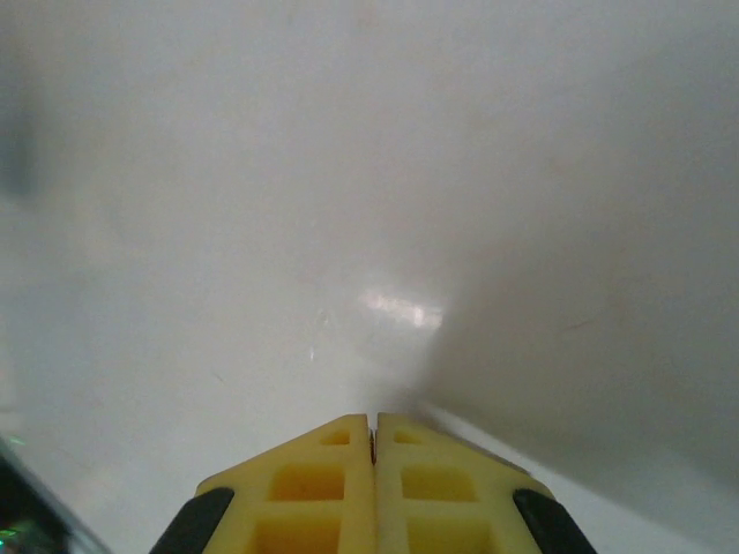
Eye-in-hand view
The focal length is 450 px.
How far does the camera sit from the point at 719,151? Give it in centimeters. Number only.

6.4

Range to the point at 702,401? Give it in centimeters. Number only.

7.3

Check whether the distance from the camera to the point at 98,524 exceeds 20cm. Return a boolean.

true

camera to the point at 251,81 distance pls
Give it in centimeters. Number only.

10.5

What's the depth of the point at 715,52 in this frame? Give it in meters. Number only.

0.061

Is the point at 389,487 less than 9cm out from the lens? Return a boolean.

true

